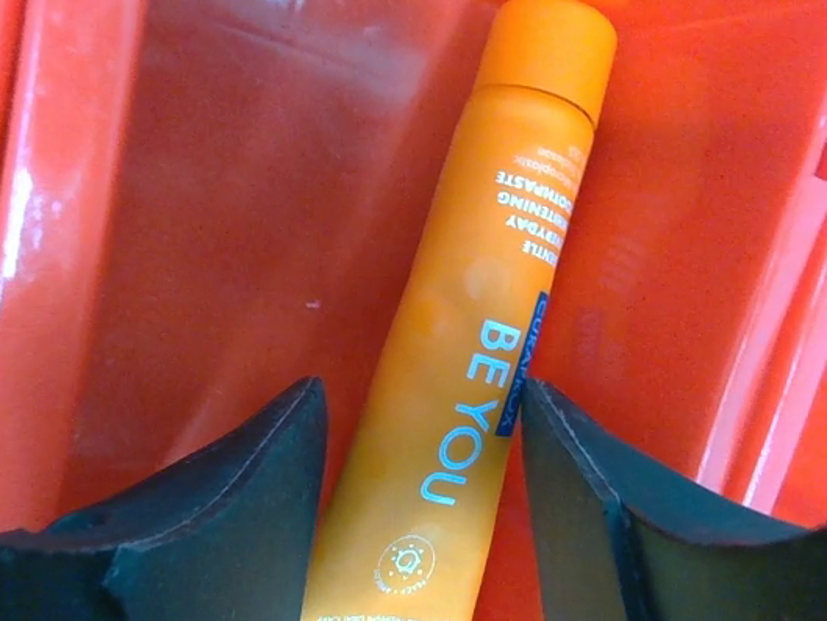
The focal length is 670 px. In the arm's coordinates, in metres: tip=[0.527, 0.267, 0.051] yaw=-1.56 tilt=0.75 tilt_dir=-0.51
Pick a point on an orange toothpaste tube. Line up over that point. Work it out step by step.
Orange toothpaste tube: at (408, 518)
Where the gripper would land: (396, 396)
Gap right in the picture ~ -0.005 m
Gap up in the picture ~ -0.019 m
Picture right, in the arm's axes = (cos(yaw), sin(yaw)) = (cos(-1.56), sin(-1.56)) = (0.011, -1.000)
Picture up, in the arm's axes = (-sin(yaw), cos(yaw)) = (1.000, 0.011)
Move = gap right * picture right + gap up * picture up = -0.005 * (0.011, -1.000) + (-0.019) * (1.000, 0.011) = (-0.019, 0.005) m
New position = tip + move = (0.527, 0.267) + (-0.019, 0.005) = (0.508, 0.272) m
Distance to move = sqrt((-0.019)**2 + 0.005**2) = 0.01965 m
Lined up before the move (within 0.02 m)? 0.01965 < 0.02, so yes
